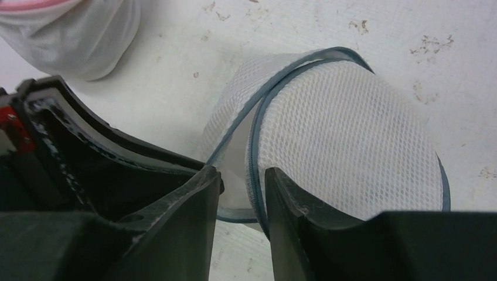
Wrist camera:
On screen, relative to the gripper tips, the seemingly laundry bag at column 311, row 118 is higher.
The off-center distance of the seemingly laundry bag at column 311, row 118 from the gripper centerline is 4.1 cm to the right.
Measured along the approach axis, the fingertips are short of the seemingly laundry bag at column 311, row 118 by 2.3 cm.
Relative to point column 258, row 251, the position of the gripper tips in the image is higher.
